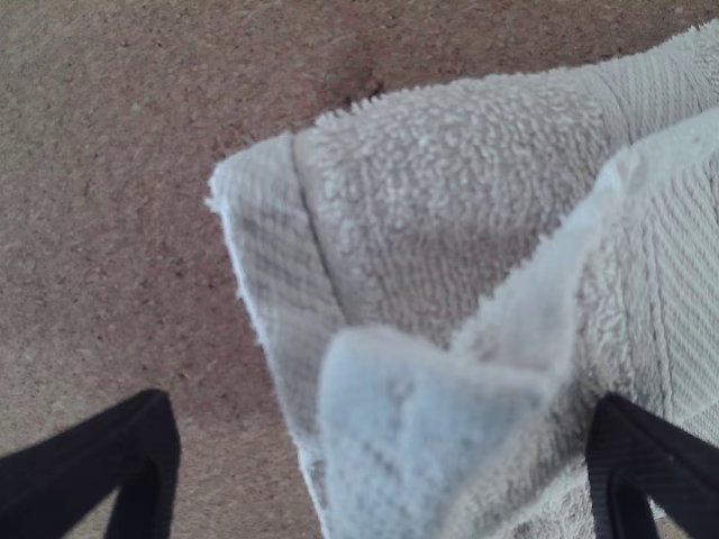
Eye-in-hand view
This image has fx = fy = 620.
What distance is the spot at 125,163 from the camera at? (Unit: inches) Around 4.5 inches.
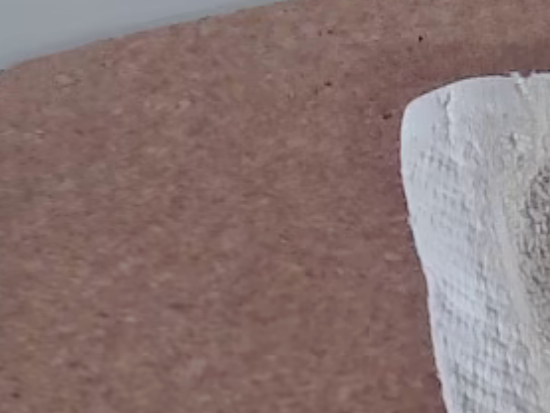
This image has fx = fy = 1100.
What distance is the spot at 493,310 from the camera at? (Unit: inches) Around 6.9 inches.
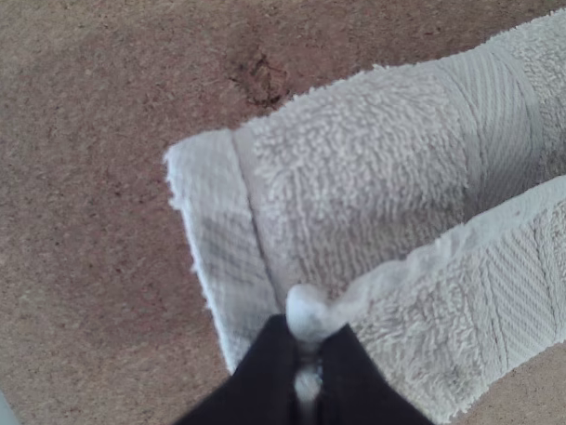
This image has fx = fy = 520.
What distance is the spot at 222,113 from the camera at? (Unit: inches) Around 5.3 inches.
